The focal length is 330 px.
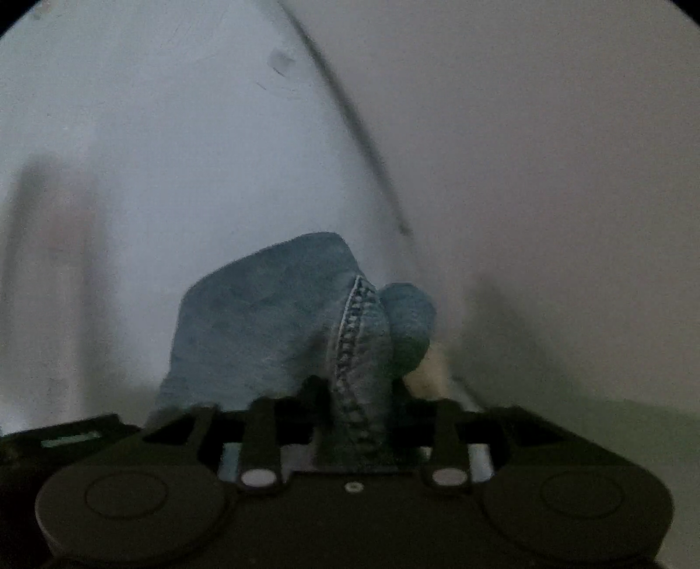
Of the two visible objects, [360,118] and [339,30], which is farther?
[360,118]

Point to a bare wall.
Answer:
[547,175]

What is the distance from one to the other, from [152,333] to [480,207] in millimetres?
363

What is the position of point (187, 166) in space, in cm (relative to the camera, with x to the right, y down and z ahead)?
(-16.5, -13.4, 26.5)

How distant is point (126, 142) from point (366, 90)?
242 millimetres

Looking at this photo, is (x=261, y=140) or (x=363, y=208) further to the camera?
(x=363, y=208)

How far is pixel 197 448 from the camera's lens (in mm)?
64

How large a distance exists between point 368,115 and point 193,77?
0.183 m

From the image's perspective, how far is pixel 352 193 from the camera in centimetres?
34.7

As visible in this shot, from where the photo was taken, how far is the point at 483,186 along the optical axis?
8.82 inches

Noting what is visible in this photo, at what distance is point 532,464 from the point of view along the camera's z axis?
0.056m

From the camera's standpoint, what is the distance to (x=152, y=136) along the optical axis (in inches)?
9.39

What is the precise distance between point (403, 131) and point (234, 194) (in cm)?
17.4

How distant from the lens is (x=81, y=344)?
0.279 metres

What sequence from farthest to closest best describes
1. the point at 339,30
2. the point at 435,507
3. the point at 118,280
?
the point at 118,280 → the point at 339,30 → the point at 435,507

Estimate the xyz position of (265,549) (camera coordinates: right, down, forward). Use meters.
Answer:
(-0.014, 0.037, 0.038)

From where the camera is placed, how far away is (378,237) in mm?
383

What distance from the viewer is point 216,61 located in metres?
0.229
